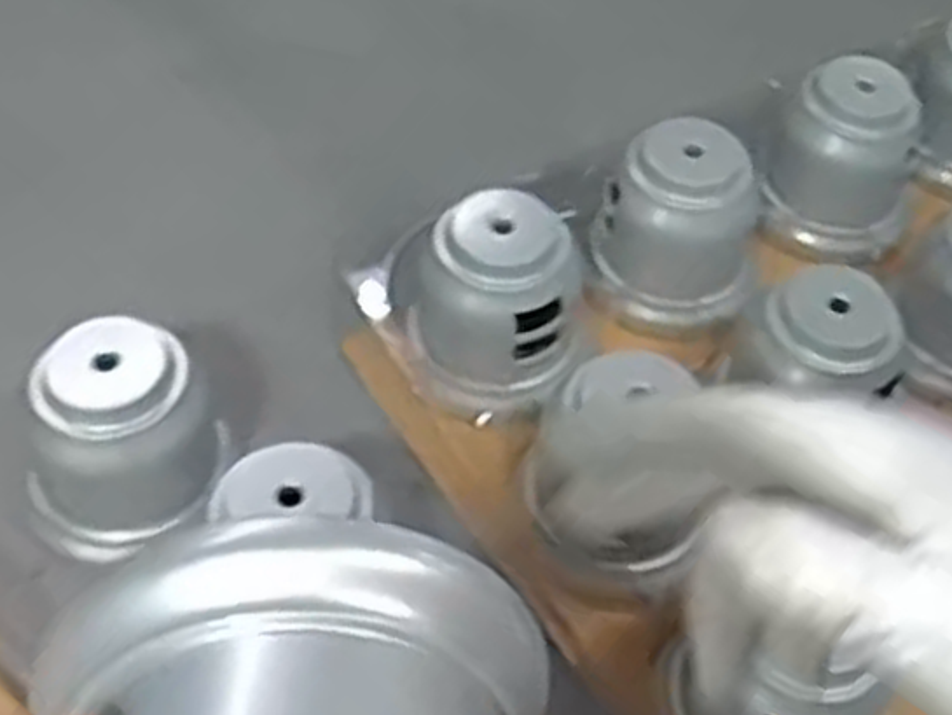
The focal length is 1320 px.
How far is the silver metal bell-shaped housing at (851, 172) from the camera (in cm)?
68.8
